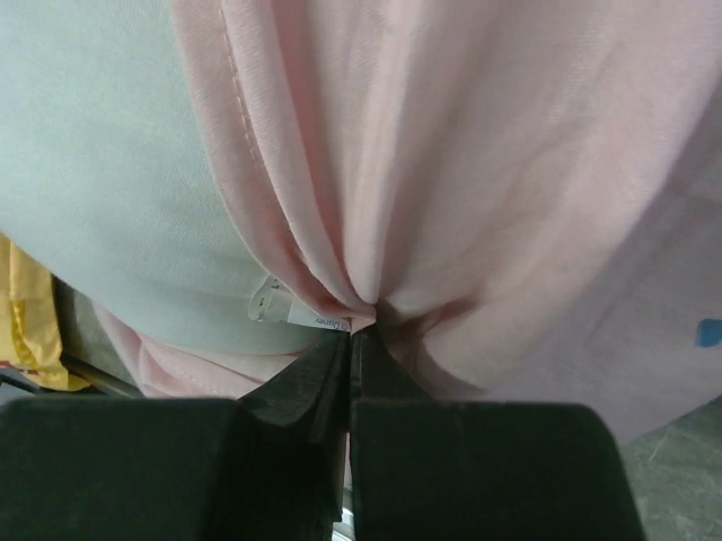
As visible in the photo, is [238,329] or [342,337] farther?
[238,329]

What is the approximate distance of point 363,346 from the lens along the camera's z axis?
0.358 ft

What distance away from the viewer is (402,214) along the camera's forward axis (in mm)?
110

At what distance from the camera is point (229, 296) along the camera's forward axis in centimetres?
13.8

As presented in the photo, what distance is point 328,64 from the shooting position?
0.094m

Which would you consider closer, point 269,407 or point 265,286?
point 269,407

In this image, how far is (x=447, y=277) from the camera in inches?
4.75

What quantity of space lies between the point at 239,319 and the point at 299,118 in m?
0.070

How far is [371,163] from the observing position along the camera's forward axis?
0.335 ft

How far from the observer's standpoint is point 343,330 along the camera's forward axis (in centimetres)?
12.4

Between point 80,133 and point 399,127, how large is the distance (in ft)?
0.300

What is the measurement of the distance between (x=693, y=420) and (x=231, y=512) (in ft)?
0.585

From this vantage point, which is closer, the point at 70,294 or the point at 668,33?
the point at 668,33

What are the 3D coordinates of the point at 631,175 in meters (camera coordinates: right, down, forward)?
(0.057, -0.020, 0.096)

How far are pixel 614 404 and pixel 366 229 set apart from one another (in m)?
0.118

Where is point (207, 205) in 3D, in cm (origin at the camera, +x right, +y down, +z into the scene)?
(-4.4, -1.7, 11.9)

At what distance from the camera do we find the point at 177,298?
144mm

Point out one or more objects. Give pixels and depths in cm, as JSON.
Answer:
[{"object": "pillow", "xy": [102, 169], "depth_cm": 12.5}, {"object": "pillowcase", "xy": [485, 169], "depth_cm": 10.7}, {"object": "small white label", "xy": [271, 302], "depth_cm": 12.8}]
